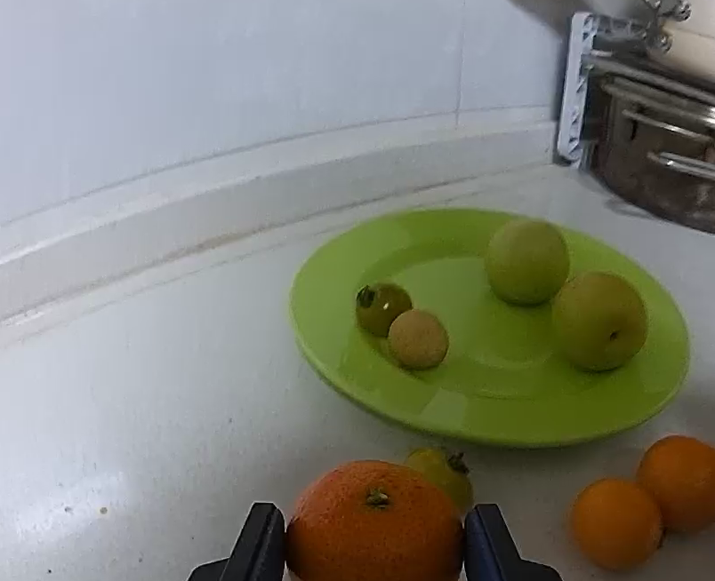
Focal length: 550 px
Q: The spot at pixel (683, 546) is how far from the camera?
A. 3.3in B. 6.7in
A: B. 6.7in
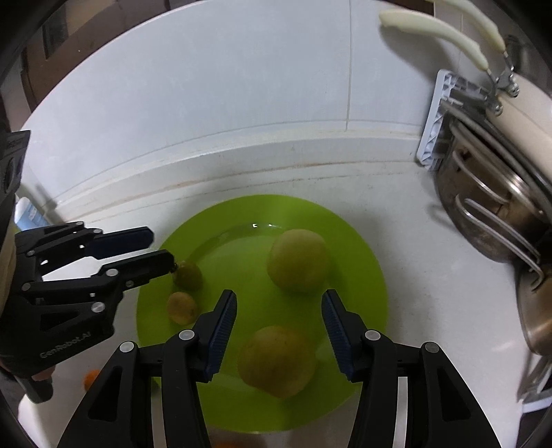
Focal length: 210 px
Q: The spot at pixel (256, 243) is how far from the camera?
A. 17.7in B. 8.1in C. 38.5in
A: B. 8.1in
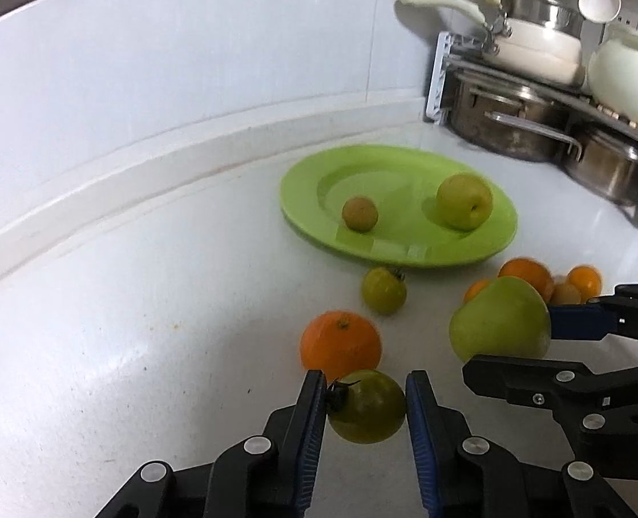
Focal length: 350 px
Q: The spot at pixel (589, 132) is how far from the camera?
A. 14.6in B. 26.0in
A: A. 14.6in
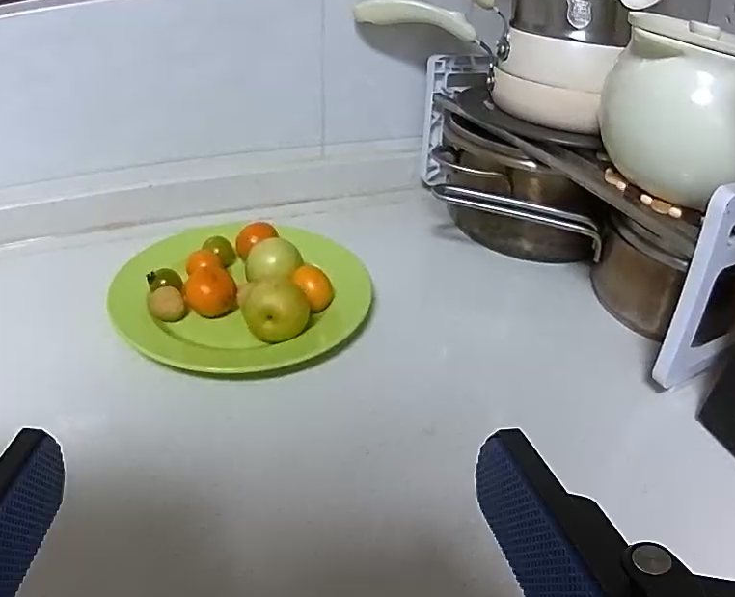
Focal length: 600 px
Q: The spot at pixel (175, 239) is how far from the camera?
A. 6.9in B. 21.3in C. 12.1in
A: B. 21.3in
